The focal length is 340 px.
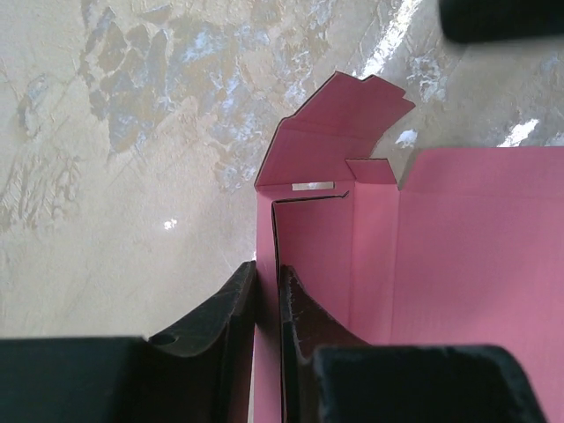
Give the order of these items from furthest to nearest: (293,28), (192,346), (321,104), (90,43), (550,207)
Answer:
(90,43) > (293,28) > (550,207) > (321,104) > (192,346)

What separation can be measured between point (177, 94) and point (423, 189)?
155 millimetres

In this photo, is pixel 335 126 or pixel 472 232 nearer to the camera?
pixel 335 126

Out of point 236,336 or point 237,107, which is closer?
point 236,336

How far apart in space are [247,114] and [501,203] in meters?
0.14

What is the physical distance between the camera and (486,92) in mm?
167

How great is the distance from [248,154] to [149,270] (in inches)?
4.24

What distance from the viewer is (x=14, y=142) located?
0.25 m

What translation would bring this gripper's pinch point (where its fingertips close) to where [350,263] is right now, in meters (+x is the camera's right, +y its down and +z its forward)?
(0.043, 0.003, 0.041)

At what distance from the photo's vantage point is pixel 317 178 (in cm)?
15.4

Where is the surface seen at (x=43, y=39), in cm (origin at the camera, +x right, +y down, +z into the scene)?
(-16.8, -12.0, 23.3)

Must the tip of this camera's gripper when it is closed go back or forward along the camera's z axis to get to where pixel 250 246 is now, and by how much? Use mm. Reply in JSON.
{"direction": "forward", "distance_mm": 64}

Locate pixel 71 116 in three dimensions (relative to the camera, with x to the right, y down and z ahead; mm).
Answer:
(-150, -68, 236)

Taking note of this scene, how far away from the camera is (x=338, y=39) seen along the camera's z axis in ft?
0.60

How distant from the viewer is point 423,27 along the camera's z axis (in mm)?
170

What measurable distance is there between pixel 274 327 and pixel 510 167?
0.13m

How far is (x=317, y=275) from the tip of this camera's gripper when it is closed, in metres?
0.03

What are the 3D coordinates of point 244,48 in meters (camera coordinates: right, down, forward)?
(-0.025, -0.096, 0.196)

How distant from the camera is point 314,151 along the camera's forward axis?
5.61 inches

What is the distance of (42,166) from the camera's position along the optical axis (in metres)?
0.25

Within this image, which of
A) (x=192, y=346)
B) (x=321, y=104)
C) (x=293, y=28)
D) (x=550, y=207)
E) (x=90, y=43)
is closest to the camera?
(x=192, y=346)

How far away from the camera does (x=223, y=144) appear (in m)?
0.21

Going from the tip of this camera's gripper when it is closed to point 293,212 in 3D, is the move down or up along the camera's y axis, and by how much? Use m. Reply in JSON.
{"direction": "up", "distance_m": 0.025}

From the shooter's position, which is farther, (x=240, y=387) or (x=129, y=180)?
(x=129, y=180)

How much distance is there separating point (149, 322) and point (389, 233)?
0.576ft

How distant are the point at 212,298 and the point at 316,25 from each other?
0.512 feet

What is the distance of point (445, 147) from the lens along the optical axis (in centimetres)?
17.5
